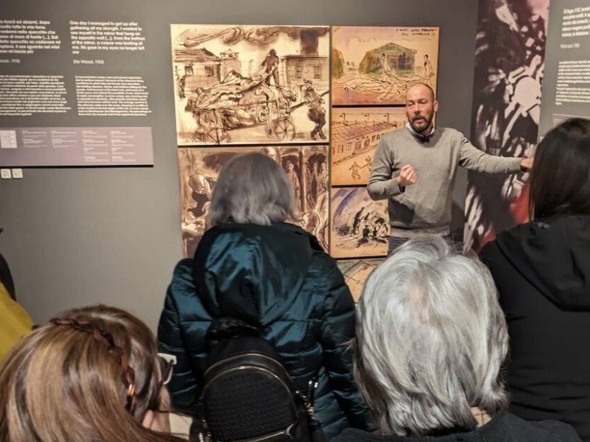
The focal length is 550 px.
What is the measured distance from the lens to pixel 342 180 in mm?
4575

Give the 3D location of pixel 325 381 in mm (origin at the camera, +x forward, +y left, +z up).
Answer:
(2081, -117, -607)

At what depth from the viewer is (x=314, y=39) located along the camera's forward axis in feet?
14.0

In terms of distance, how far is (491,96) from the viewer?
426 cm

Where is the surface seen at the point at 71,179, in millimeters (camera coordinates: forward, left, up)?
(4277, 1692, 315)

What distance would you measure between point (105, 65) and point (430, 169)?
2.51 metres

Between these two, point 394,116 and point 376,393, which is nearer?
point 376,393

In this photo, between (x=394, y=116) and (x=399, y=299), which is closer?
(x=399, y=299)

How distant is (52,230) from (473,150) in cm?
326

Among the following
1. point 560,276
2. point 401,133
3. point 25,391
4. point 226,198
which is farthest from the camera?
point 401,133

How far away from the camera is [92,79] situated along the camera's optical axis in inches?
163

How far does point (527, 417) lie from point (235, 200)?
126 centimetres

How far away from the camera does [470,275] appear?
118 cm

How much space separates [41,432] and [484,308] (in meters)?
0.88

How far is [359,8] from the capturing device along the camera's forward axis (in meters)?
4.30

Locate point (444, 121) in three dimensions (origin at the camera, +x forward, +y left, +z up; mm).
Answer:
(4614, -1261, 844)

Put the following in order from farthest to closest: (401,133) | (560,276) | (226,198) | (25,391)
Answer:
(401,133), (226,198), (560,276), (25,391)

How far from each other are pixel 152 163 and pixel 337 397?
9.13 ft

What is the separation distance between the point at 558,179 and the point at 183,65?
10.1 ft

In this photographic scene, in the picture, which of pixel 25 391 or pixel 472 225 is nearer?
pixel 25 391

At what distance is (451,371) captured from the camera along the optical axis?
42.6 inches

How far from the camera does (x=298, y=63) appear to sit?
4.28 meters

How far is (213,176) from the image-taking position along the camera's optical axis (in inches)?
172
